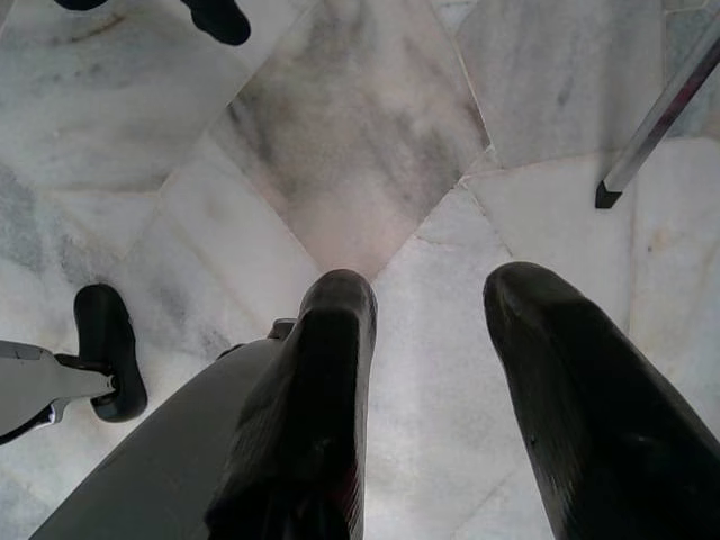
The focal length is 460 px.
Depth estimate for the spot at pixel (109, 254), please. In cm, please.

Roughly 62.9 cm.

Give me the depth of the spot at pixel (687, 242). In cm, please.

I'd say 62.1 cm.

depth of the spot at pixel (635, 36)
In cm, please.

About 60.4 cm.

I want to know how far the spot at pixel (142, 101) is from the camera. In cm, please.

61.5 cm.

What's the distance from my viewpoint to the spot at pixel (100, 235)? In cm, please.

Around 62.7 cm.

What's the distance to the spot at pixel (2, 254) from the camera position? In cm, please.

Its depth is about 63.3 cm.

